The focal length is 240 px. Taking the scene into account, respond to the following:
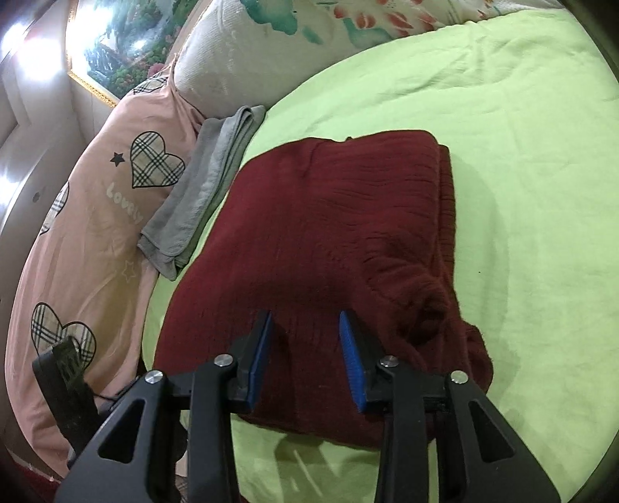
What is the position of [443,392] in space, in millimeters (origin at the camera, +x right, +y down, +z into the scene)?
(48, 47, 62)

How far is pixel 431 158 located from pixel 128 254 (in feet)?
2.20

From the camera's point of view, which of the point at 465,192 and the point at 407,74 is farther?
the point at 407,74

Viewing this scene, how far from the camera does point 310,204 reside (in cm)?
16.4

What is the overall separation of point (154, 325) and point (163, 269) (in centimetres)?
14.9

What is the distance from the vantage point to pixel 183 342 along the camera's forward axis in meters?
0.14

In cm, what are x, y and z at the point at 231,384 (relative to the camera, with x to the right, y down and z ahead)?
(-2.5, 4.4, 7.0)

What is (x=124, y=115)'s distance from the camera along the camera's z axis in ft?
1.56

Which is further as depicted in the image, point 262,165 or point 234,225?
point 262,165

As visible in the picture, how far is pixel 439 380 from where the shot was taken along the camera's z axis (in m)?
0.07

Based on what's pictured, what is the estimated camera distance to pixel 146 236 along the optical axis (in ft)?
1.84

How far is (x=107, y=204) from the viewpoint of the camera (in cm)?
44.9

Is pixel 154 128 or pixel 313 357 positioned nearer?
pixel 313 357

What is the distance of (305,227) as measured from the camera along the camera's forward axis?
15.2 centimetres

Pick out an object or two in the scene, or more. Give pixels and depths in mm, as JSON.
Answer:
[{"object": "maroon sweater", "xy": [333, 240], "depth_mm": 137}, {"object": "folded grey garment", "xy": [209, 190], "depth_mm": 505}]

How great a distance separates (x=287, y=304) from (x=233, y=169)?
1.600 ft

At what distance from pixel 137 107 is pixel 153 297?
0.60 meters

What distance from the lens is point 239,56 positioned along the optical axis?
0.42 metres
